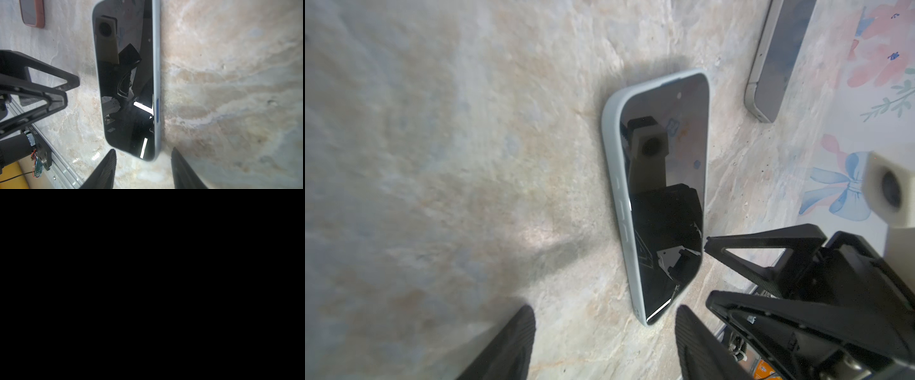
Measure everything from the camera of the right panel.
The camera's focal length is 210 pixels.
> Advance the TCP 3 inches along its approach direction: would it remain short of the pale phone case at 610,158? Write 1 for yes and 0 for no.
0
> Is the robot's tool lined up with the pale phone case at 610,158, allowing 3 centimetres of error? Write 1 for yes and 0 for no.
0
